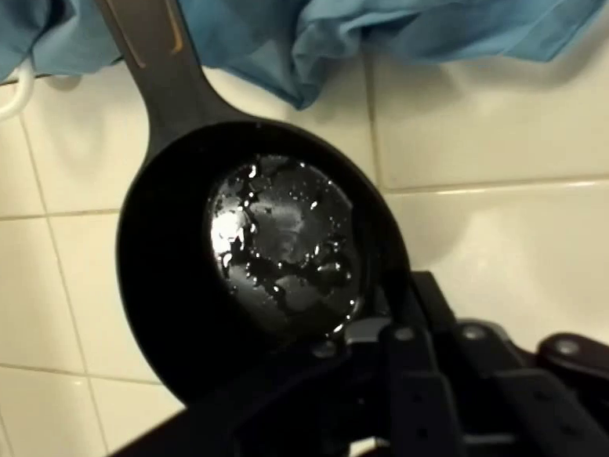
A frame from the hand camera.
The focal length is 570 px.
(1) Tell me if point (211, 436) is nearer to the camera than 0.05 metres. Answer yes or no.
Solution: no
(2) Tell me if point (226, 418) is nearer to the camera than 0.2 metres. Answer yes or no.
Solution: yes
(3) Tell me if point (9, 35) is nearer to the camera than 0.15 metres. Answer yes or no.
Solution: no
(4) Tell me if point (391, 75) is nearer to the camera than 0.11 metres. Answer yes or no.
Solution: no
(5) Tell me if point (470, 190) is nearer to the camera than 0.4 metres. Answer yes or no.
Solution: yes
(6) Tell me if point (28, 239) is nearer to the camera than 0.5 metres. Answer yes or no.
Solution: yes
